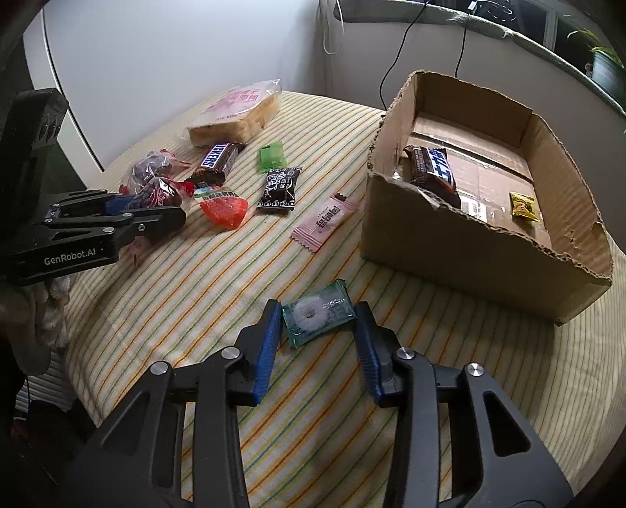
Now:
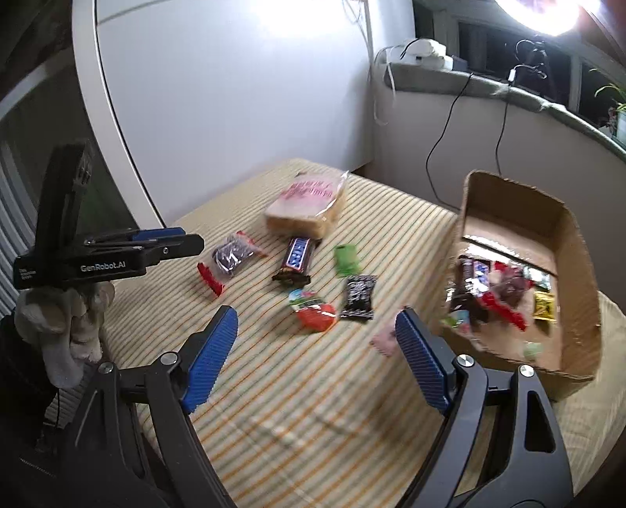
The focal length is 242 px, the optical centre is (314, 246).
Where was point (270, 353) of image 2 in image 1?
[173, 260]
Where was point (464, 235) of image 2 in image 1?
[414, 130]
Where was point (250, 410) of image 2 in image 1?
[148, 333]
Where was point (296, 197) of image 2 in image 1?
[222, 107]
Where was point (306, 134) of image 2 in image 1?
[248, 65]
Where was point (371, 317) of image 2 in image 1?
[292, 207]
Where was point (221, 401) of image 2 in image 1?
[122, 326]
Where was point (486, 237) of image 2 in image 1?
[442, 135]
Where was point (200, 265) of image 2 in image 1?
[121, 187]
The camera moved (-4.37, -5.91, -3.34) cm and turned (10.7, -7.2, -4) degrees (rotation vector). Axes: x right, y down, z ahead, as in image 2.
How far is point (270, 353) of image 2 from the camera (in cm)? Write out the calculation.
In image 1: (173, 260)
Lens distortion: too large to triangulate
Depth: about 19.0 cm
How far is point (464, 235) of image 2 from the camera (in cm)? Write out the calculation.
In image 1: (414, 130)
Lens distortion: too large to triangulate
Depth: about 26.0 cm
